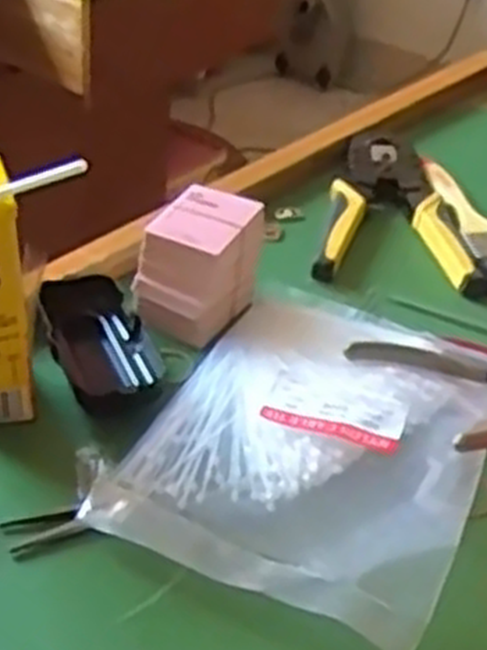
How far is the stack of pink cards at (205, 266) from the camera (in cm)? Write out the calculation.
Edge pixels: (215, 189), (182, 342)
Physical span: about 9.5 cm
Span in the image = sqrt((215 - 182)^2 + (342 - 189)^2) = 157 px
Focal length: about 1000 px
Distance from the camera = focal length * physical span / span in the image = 1000 * 9.5 / 157 = 60.5 cm
